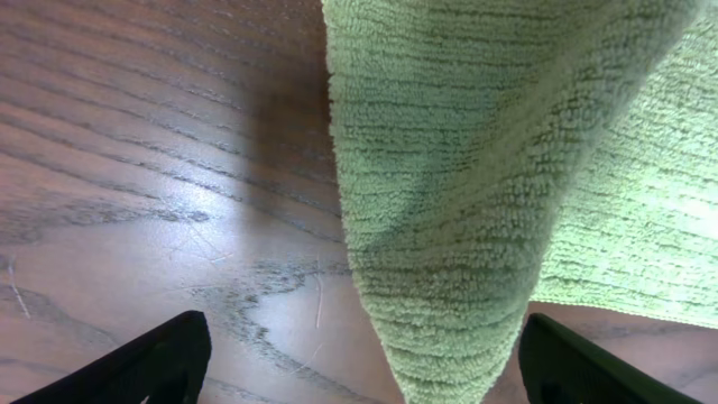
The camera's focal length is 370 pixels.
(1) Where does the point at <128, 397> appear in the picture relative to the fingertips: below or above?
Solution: The point at <128, 397> appears below the fingertips in the picture.
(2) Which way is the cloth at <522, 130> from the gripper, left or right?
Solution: Right!
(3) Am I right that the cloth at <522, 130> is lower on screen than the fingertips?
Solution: No.
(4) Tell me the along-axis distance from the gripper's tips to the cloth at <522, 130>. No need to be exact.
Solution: Estimated 3 centimetres.
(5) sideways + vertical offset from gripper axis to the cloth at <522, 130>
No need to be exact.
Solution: The gripper should go 5 centimetres right and 4 centimetres up.
